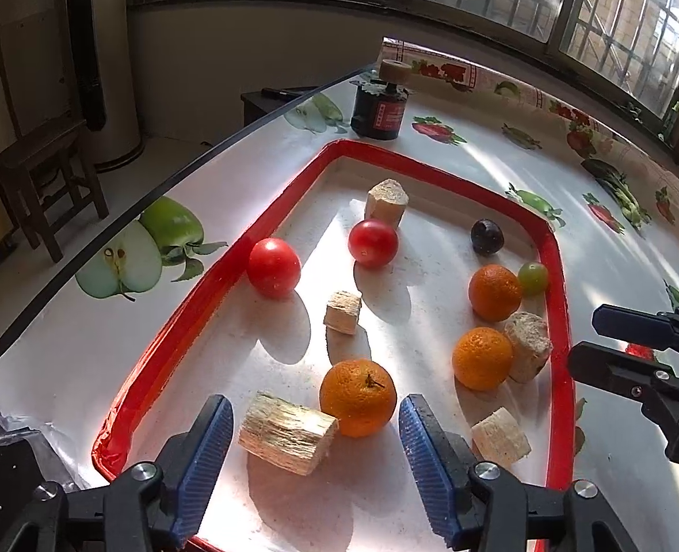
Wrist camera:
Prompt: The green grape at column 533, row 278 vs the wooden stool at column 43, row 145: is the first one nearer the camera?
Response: Yes

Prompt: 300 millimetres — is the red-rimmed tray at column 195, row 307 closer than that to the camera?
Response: Yes

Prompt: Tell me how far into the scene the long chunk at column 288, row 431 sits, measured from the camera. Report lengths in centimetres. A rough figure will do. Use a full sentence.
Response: The camera is separated from the long chunk at column 288, row 431 by 13 centimetres.

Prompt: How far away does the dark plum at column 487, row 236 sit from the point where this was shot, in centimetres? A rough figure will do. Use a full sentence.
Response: The distance between the lens and the dark plum at column 487, row 236 is 26 centimetres.

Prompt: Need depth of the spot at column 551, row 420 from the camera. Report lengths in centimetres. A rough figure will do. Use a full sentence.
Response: Measured from the camera, the spot at column 551, row 420 is 16 centimetres away.

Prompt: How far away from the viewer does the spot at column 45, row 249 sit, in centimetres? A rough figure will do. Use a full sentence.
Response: The distance between the lens and the spot at column 45, row 249 is 114 centimetres.

